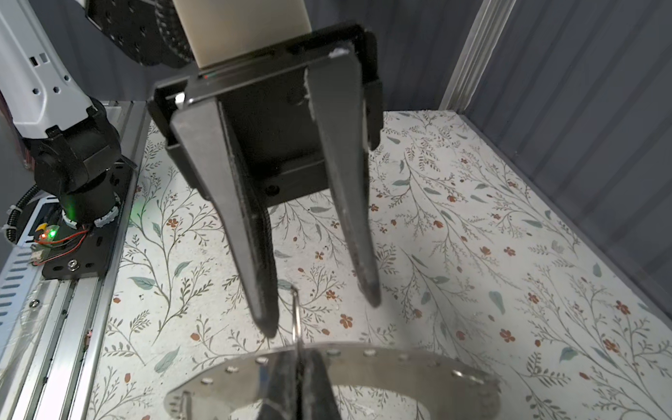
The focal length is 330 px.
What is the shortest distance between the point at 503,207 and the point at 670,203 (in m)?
0.201

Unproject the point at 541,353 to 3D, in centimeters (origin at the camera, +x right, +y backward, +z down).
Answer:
(24.1, -43.3, 15.8)

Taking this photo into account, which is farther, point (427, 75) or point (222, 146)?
point (427, 75)

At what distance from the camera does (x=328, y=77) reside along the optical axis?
0.120 metres

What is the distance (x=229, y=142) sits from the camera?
0.113 m

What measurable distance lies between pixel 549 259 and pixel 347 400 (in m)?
0.382

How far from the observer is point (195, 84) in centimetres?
13.2

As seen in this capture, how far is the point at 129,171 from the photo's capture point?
49.0cm

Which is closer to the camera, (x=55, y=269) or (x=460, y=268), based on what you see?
(x=55, y=269)

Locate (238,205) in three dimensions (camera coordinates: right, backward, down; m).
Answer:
(-0.033, -0.105, -0.002)

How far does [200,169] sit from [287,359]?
64mm

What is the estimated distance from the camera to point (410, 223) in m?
0.542

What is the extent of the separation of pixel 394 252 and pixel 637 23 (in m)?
0.483

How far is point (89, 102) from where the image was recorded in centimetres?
33.6

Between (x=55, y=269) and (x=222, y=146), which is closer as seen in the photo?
(x=222, y=146)

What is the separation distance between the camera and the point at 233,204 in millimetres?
105

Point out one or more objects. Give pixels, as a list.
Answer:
- keyring (456, 394)

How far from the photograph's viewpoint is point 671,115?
502 mm
